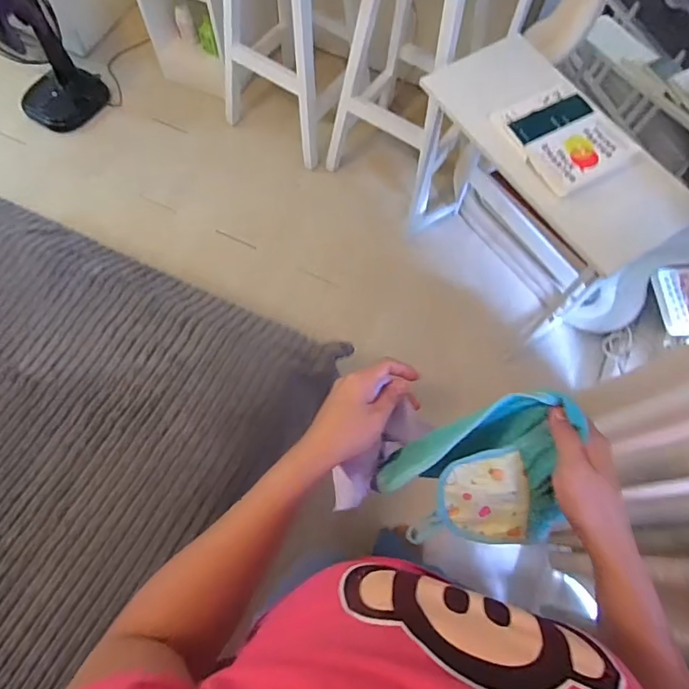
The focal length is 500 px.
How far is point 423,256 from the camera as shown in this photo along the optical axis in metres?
1.471

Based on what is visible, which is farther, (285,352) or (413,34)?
(413,34)

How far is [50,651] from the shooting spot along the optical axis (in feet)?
2.102

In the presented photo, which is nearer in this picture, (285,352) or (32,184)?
(285,352)

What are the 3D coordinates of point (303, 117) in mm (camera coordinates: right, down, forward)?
(-124, -683, 1496)

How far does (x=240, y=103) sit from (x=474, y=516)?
5.199 ft

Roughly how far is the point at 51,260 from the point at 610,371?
4.360 ft

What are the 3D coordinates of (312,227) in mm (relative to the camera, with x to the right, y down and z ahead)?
(-105, -380, 1612)

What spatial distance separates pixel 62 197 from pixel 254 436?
1.219 meters

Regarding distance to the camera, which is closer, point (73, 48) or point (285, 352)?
point (285, 352)

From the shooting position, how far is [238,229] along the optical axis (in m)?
1.605

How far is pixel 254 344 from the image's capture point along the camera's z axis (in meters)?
0.798

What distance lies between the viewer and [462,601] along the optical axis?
0.311 m

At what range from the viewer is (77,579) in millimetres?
671

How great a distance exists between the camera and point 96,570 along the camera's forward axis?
26.59 inches

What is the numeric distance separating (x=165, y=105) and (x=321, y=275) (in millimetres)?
829

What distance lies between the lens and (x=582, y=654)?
0.291 m

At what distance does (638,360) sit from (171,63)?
173.4 centimetres

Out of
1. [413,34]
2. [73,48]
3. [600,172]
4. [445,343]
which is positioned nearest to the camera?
[600,172]

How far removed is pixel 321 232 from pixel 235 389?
944mm

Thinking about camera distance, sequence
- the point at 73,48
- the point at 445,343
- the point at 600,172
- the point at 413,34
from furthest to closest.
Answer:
the point at 73,48
the point at 413,34
the point at 445,343
the point at 600,172

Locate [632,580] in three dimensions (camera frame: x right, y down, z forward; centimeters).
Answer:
(21.9, 17.9, 37.7)

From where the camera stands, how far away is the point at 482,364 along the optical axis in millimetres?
1374
